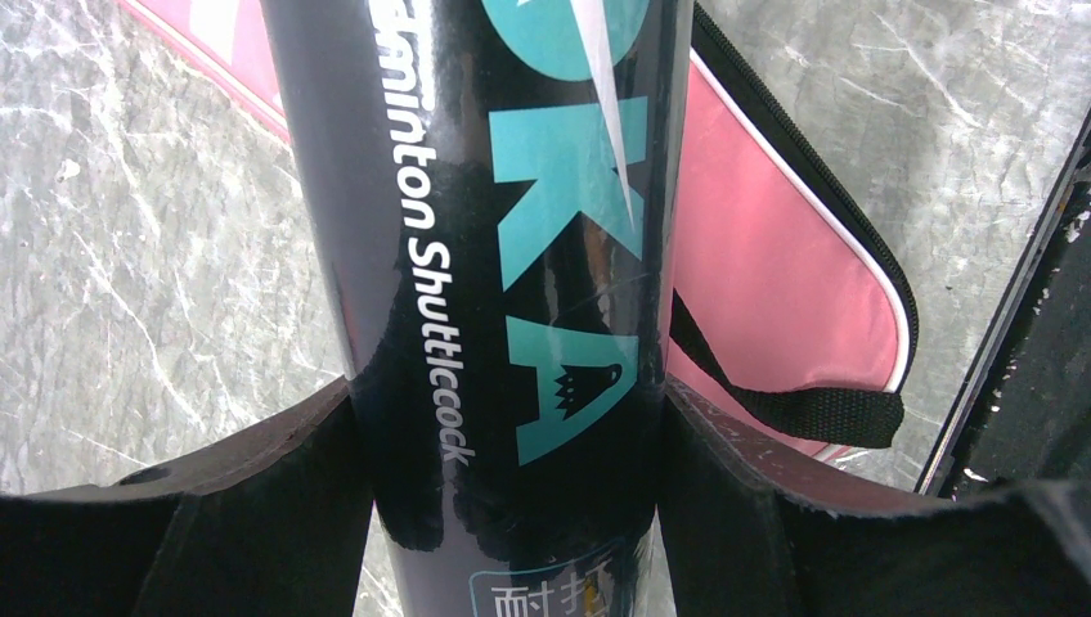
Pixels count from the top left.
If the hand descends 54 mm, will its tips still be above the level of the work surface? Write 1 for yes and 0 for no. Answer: 1
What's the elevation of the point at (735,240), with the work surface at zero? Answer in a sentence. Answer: The point at (735,240) is 17 mm above the work surface.
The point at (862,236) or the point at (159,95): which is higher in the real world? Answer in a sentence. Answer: The one that's higher is the point at (862,236).
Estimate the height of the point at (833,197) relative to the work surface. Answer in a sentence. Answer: Measured up from the work surface, the point at (833,197) is at 20 mm.
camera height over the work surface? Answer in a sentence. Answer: The lens's height over the work surface is 230 mm.
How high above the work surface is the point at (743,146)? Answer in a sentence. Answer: The point at (743,146) is 18 mm above the work surface.
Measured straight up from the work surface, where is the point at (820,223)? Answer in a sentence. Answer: The point at (820,223) is 21 mm above the work surface.
